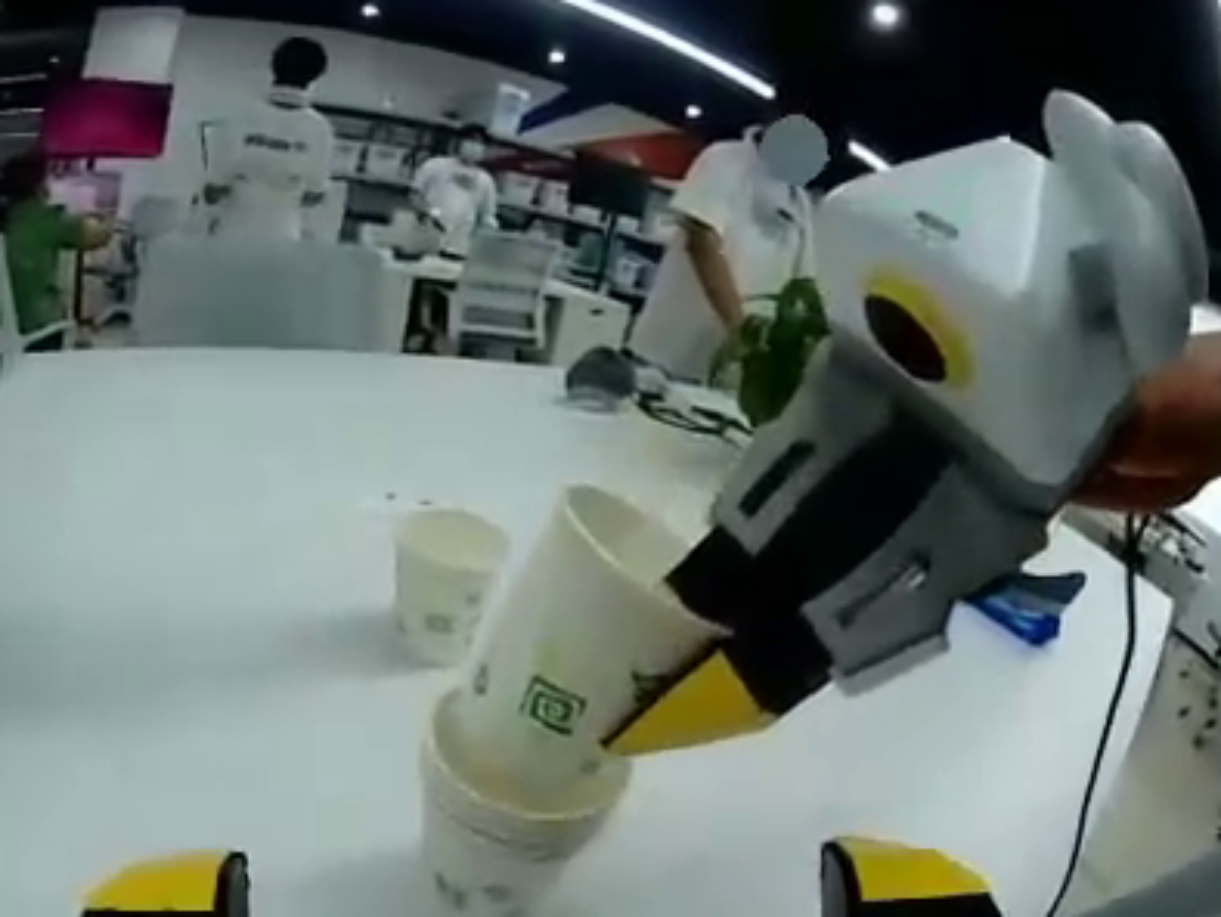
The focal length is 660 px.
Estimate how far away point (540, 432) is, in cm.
92.3
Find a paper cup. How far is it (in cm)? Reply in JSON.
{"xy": [447, 549], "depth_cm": 40.5}
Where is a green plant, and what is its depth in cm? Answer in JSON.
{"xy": [773, 348], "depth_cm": 79.7}
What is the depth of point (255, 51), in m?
3.363
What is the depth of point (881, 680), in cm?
15.3
